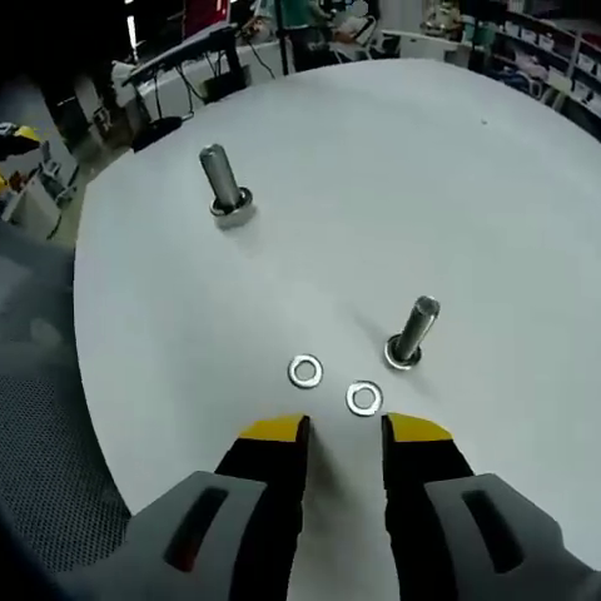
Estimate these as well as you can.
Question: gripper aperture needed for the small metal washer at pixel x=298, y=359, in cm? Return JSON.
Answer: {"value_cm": 1.9}

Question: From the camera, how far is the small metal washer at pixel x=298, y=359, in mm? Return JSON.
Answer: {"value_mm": 143}

